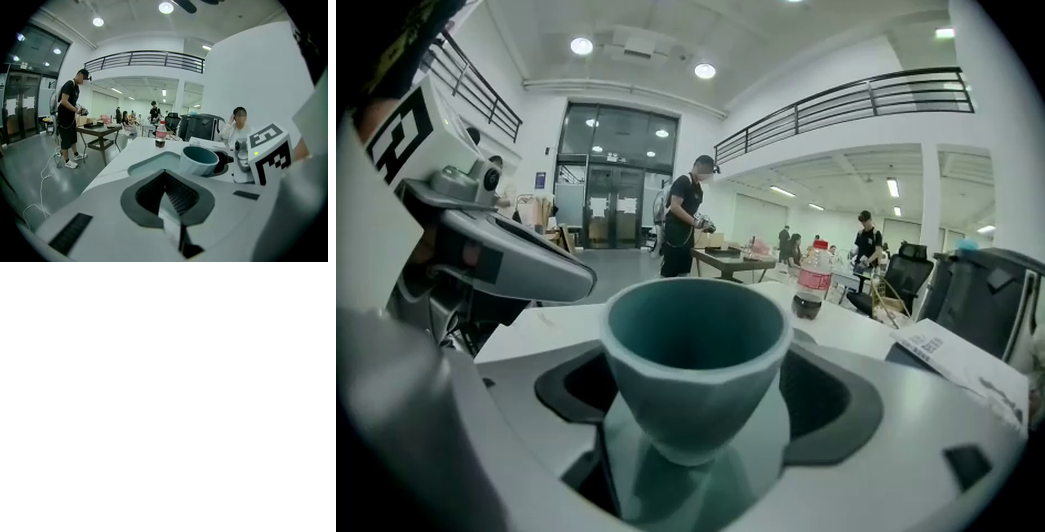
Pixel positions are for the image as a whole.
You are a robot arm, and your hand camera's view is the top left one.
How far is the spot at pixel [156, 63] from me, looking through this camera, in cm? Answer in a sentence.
From the lens, the spot at pixel [156, 63] is about 248.8 cm away.
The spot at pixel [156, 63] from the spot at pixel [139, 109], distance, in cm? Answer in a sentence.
The spot at pixel [156, 63] and the spot at pixel [139, 109] sit about 353.3 cm from each other.
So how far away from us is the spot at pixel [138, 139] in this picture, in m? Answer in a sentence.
The spot at pixel [138, 139] lies at roughly 0.561 m from the camera.
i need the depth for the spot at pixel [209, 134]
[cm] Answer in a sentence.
From the lens, the spot at pixel [209, 134] is about 124.7 cm away.
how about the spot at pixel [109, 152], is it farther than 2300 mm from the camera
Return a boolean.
false
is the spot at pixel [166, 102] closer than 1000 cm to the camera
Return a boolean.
true
